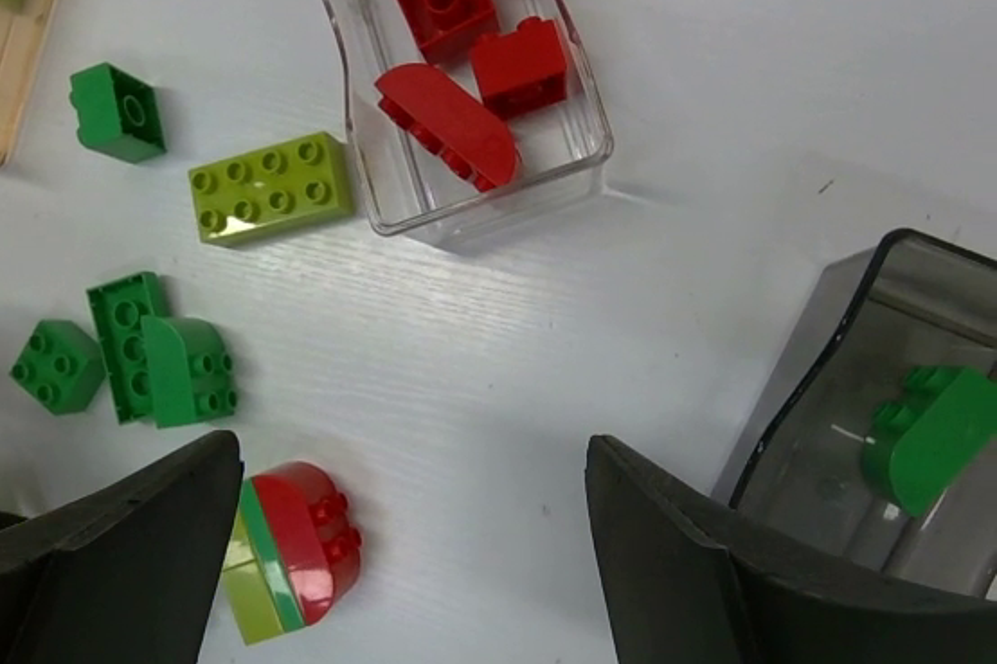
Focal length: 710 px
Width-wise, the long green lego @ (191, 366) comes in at 3.5 cm.
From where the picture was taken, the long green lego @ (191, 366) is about 28.8 cm away.
